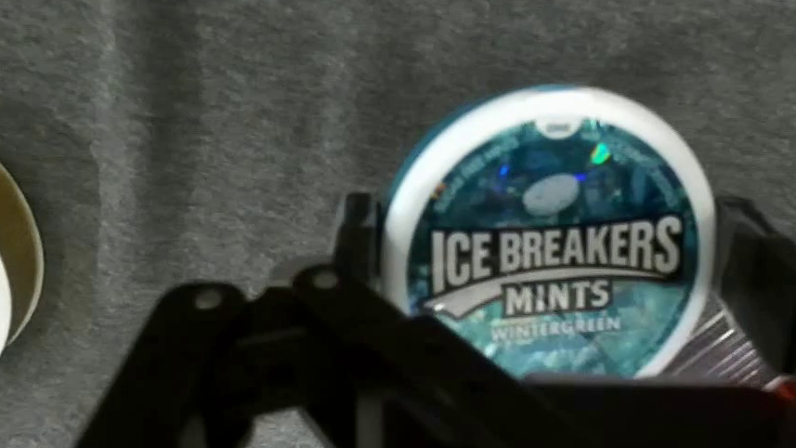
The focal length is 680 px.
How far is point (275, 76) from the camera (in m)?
0.194
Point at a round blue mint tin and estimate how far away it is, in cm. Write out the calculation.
Location: (547, 250)
Edges: (385, 224), (713, 238)
Apparent size = sqrt((713 - 385)^2 + (238 - 224)^2) = 328 px
True size ≈ 7.5 cm
Depth = focal length * true size / apparent size = 680 * 7.5 / 328 = 15.5 cm
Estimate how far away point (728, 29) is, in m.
0.187
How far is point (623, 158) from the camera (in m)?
0.149
